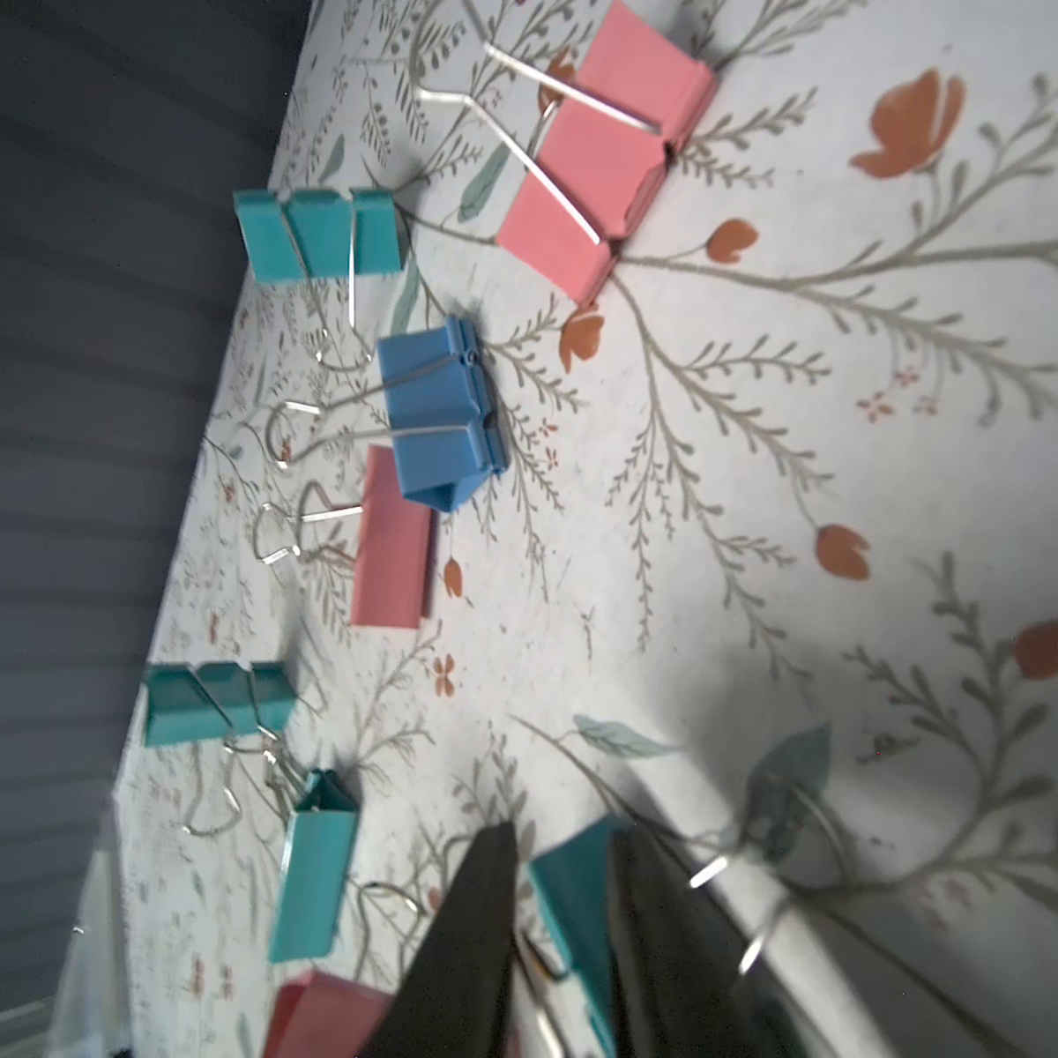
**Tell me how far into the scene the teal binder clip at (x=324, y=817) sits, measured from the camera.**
About 191 millimeters.

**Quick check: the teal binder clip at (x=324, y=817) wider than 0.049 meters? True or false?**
False.

